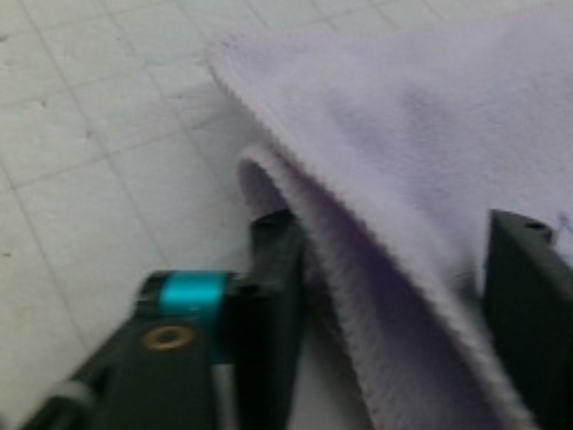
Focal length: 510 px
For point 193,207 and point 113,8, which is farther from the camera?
Point 113,8
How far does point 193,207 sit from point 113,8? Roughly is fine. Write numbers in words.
Seven centimetres
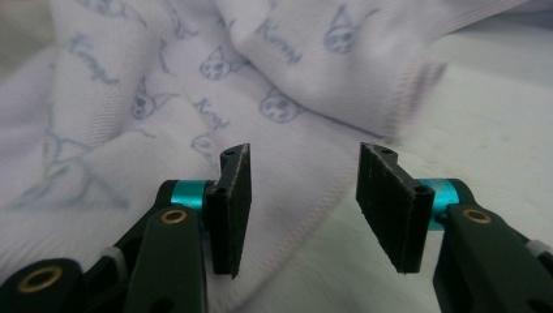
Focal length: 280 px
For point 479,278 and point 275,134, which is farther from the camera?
Point 275,134
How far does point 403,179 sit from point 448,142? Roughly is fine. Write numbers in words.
Seven centimetres
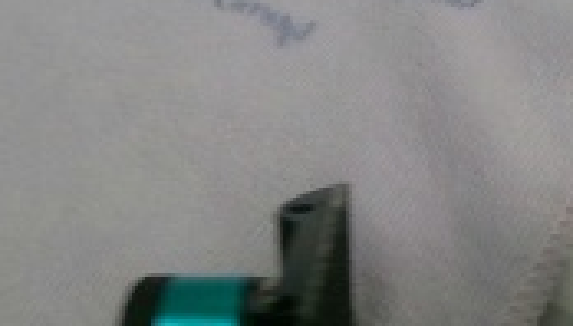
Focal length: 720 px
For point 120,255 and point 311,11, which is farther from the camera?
Point 311,11
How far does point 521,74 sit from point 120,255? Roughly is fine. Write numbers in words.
Seven centimetres
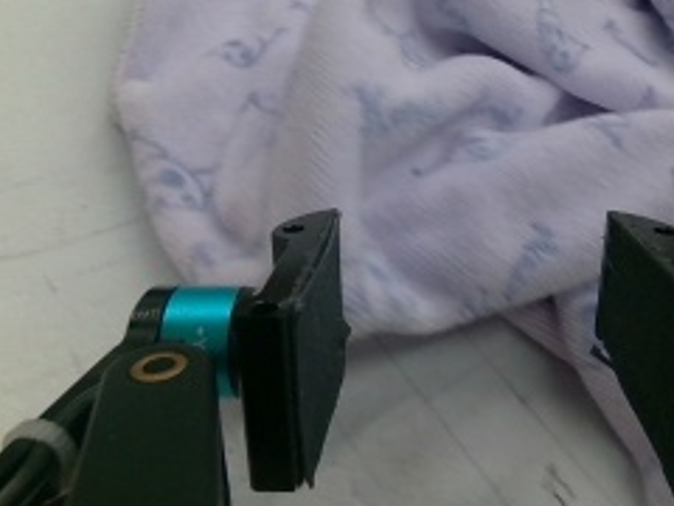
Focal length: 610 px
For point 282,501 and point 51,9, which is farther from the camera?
Point 51,9
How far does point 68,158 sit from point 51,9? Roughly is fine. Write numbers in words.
Eight centimetres
